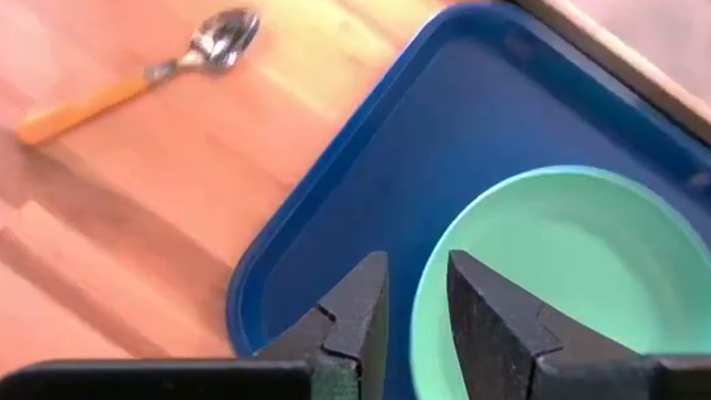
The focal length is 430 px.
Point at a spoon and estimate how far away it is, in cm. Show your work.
Position in the image: (222, 37)
Opposite edges: (34, 143), (258, 22)
Size in the image = √((258 - 34)² + (143 - 22)²) = 255 px
Physical size ≈ 18.7 cm
Distance = focal length · physical size / size in the image = 430 · 18.7 / 255 = 31.5 cm
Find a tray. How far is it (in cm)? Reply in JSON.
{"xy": [492, 106], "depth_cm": 36.8}
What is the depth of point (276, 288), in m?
0.32
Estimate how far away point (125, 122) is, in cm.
32.2
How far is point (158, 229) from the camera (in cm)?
31.2
